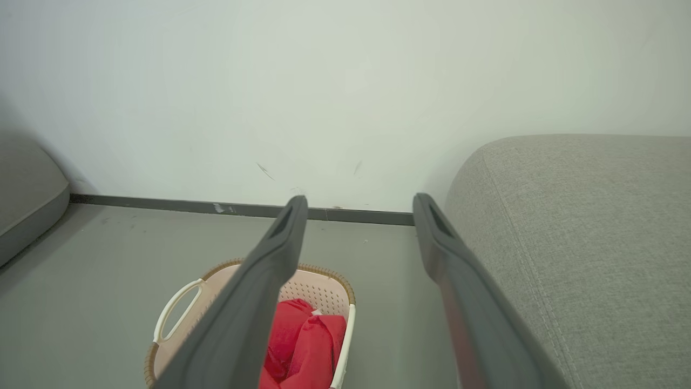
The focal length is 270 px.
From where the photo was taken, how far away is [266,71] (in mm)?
544

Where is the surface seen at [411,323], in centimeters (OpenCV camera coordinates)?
(13.3, 26.7, 53.0)

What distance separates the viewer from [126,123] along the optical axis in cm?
69.9

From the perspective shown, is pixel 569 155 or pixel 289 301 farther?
pixel 289 301

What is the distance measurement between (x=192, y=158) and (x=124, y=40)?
0.30 m

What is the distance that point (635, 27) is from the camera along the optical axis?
38.0cm

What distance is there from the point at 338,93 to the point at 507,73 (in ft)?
1.02

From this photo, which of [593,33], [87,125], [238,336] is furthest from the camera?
[87,125]

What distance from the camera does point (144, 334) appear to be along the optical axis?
55.1 cm

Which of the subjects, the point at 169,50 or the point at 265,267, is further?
the point at 169,50

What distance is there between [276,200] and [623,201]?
2.328 ft

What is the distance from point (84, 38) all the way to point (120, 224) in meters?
0.56

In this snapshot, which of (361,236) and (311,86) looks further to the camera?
(361,236)

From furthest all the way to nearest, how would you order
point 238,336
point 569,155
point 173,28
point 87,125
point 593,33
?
point 87,125 → point 173,28 → point 593,33 → point 569,155 → point 238,336

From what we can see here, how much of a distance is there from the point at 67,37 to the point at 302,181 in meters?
0.65

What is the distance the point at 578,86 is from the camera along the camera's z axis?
0.45 m

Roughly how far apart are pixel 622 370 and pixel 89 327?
2.921ft

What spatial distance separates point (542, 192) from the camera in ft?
0.96

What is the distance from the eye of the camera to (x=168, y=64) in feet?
1.87

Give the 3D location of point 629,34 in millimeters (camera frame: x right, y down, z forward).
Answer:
(446, -248, 387)

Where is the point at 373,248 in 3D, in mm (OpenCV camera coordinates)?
(72, 148, 691)

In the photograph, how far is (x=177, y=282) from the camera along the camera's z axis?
25.72 inches

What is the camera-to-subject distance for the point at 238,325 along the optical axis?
0.06 m
